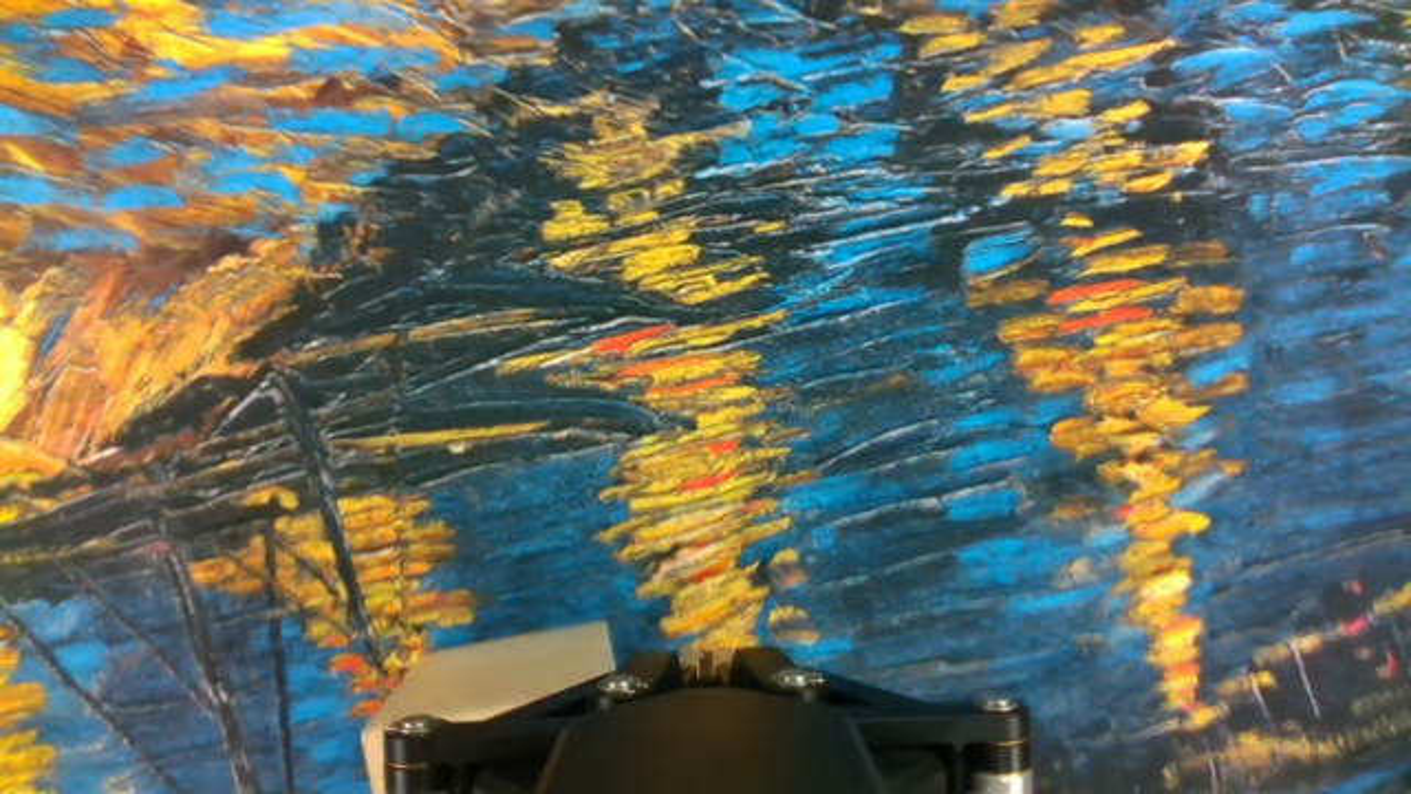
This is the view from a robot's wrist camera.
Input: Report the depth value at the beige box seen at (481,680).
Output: Approx. 28.8 cm.
